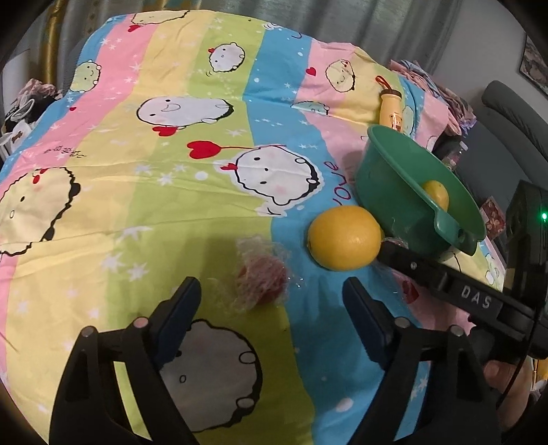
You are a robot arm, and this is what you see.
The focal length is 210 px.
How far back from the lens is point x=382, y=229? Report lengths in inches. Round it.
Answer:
8 inches
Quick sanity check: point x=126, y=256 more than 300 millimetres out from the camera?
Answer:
nope
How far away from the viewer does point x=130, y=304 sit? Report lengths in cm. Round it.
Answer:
10 centimetres
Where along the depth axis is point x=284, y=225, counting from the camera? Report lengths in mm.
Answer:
180 millimetres
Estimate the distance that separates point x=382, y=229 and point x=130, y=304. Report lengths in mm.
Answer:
230 millimetres
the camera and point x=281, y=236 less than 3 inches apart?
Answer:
nope
